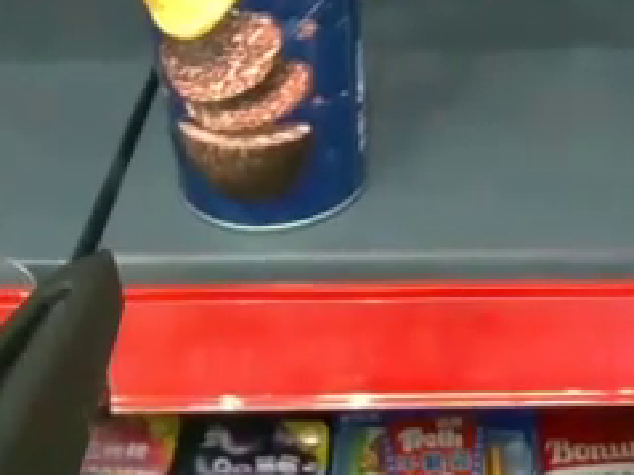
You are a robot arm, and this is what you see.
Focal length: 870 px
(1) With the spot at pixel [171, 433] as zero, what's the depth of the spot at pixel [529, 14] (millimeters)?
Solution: I'd say -302mm.
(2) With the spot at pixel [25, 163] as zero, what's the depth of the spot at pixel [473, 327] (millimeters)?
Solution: I'd say -64mm.
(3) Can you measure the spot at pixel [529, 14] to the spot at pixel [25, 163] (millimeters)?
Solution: They're about 223mm apart.
